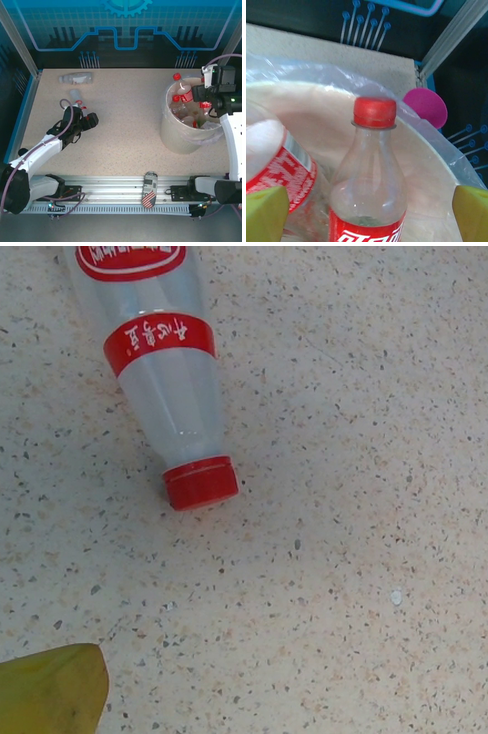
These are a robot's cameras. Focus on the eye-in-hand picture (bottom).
- Quick one: fingertip distance to the bottle located at (159, 368)? Report lengths in centimetres.
- 13.3 centimetres
